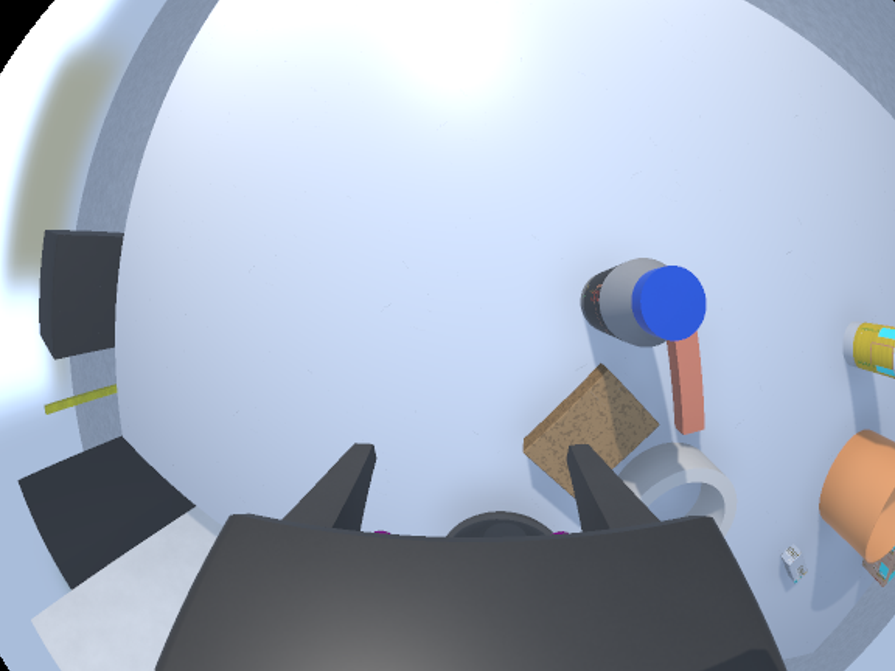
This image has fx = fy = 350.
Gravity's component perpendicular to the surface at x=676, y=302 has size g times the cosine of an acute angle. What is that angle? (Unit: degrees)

0°

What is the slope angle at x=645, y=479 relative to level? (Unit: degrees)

89°

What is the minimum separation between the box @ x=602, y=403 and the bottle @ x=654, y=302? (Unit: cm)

2 cm

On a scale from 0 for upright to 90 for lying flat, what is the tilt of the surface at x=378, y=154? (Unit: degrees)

90°

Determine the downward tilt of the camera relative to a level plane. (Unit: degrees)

75°

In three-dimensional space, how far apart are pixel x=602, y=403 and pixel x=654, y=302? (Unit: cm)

11 cm

